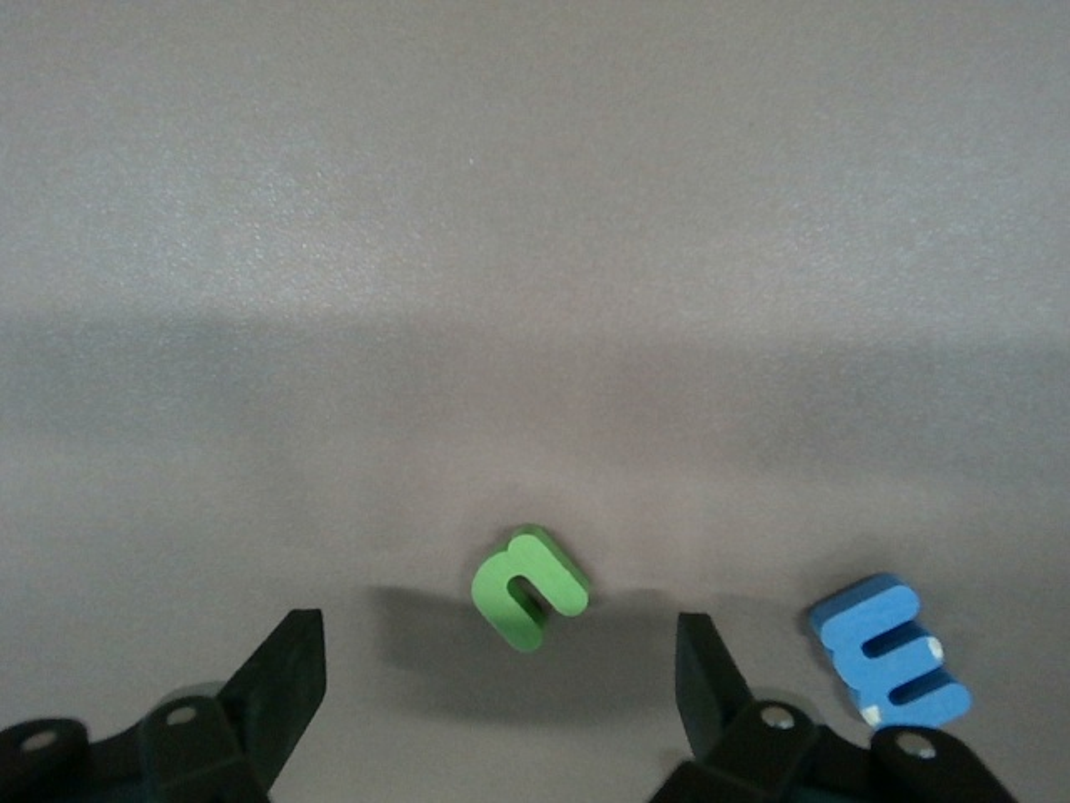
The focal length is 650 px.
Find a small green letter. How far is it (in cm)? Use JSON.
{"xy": [532, 559], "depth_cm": 15.4}
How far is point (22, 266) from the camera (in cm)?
16.0
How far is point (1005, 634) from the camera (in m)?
0.156
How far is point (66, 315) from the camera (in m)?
0.161
